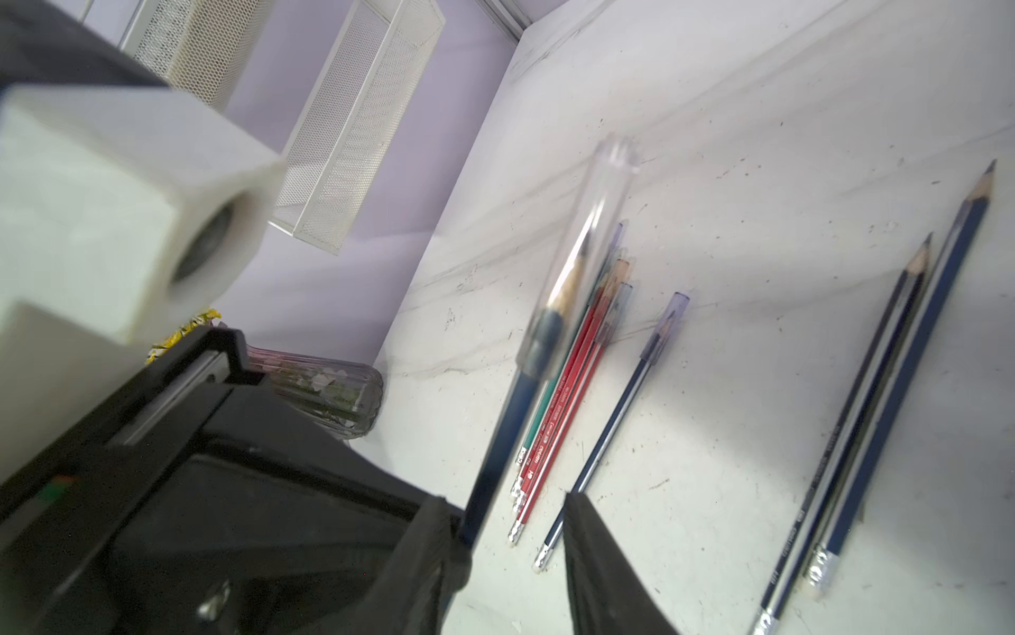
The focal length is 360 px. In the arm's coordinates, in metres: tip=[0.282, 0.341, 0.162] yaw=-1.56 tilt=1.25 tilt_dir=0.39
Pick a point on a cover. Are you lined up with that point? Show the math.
Cover: pixel (583, 248)
Where the gripper would land if it went straight down: (720, 546)
Error right in the image ≈ 0.050 m (measured in the arm's xy plane; from this camera angle, the point appears left of the landing spot)
Error up in the image ≈ 0.037 m
Image right, in the arm's axes = (cos(yaw), sin(yaw)) = (cos(-1.56), sin(-1.56)) = (0.011, -1.000)
Image up, in the arm's axes = (-sin(yaw), cos(yaw)) = (1.000, 0.011)
Move = error right · image right + error up · image up = 0.050 · (0.011, -1.000) + 0.037 · (1.000, 0.011) = (0.038, -0.050) m
Goal = tip + move = (0.282, 0.341) + (0.038, -0.050) = (0.320, 0.291) m
Distance to move = √(0.038² + (-0.050)²) = 0.063 m
Lined up (within 0.02 m)? 0.063 ≥ 0.02, so no
